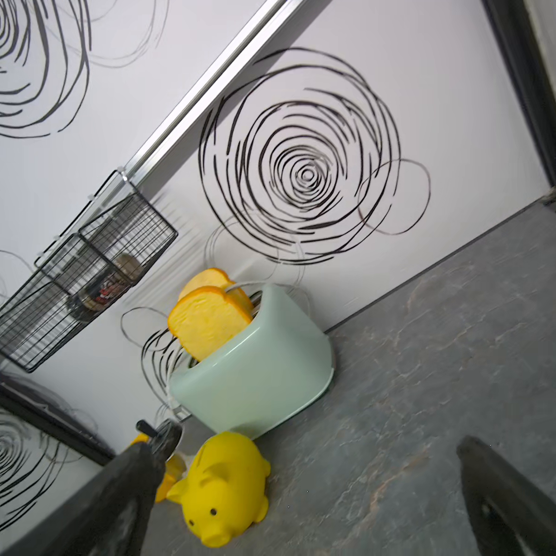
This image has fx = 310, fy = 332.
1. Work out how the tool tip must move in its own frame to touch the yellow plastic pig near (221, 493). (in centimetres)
Left: 10.1 cm, down: 28.9 cm, forward: 15.9 cm.
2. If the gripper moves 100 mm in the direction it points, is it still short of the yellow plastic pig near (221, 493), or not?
Yes.
